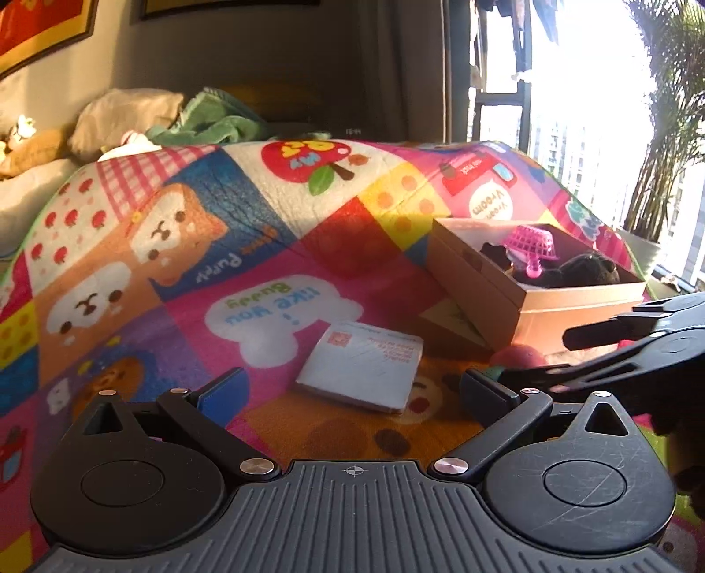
Input: Checking: how far is the play mat at pixel (265,247) from my camera right now? Give it in inches.
Output: 16.3 in.
Input: Does the width of the pale blue card booklet at pixel (366,370) exceed 7 in? True or false?
Output: False.
Input: What depth would a depth sensor at the camera report for the pale blue card booklet at pixel (366,370)? Give it in inches.
Output: 9.2 in.
Input: How far is the play mat at pixel (265,247) away from the green blanket at pixel (216,121)? Give it in inches.
Output: 23.1 in.
